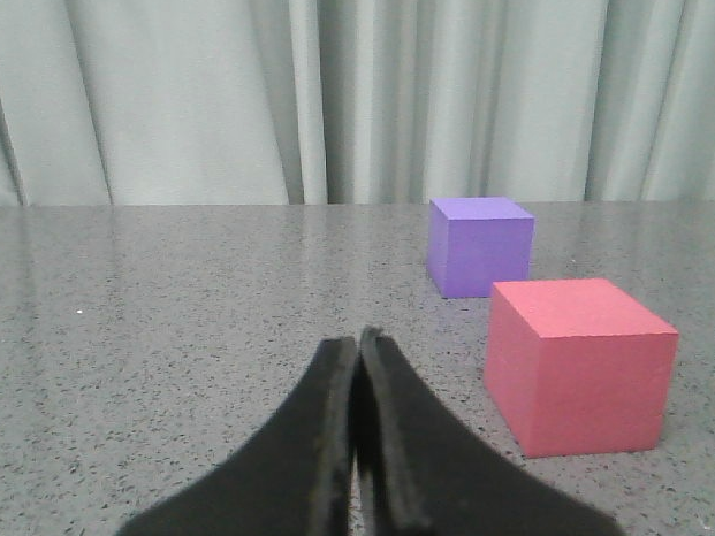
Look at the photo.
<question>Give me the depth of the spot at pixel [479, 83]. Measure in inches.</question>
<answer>Around 25.1 in.</answer>
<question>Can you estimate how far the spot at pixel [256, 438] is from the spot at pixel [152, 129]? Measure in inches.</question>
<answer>Just about 23.8 in.</answer>
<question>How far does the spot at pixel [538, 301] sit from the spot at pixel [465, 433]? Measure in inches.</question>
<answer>They're about 7.7 in apart.</answer>
